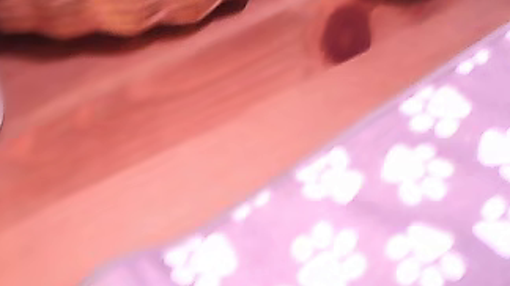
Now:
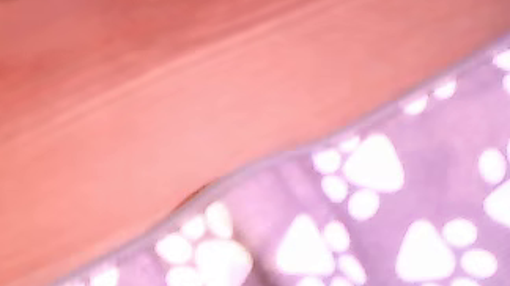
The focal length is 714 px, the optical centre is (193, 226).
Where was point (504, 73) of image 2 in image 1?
[304, 183]
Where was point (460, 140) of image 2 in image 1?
[276, 233]
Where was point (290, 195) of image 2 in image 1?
[140, 280]
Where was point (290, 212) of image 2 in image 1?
out of view
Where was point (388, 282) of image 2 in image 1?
out of view
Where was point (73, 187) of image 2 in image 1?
out of view
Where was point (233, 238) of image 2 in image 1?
out of view
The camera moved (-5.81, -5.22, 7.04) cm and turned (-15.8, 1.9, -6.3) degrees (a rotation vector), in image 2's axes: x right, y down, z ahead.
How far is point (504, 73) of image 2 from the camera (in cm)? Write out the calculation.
Match in image 1: (304, 183)
Lens distortion: small
Without the rotation = (304, 183) rotated by (15.8, -1.9, 6.3) degrees = (301, -10)
Shift in x = 301 - 504 = -203 px
Pixels from centre = 301 - 193 = 108 px
Depth = (focal length * move right - pixels from centre * move ahead) / shift = (714 * (-5.81) - 108 * 7.04) / (-203) = (-4148.34 - 760.32) / (-203) = -4908.66 / (-203) = 24.2 cm
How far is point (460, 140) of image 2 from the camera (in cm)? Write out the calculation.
Match in image 1: (276, 233)
Lens distortion: small
Without the rotation = (276, 233) rotated by (15.8, -1.9, 6.3) degrees = (264, 40)
Shift in x = 264 - 460 = -196 px
Pixels from centre = 264 - 193 = 71 px
Depth = (focal length * move right - pixels from centre * move ahead) / shift = (714 * (-5.81) - 71 * 7.04) / (-196) = (-4148.34 - 499.84) / (-196) = -4648.18 / (-196) = 23.7 cm
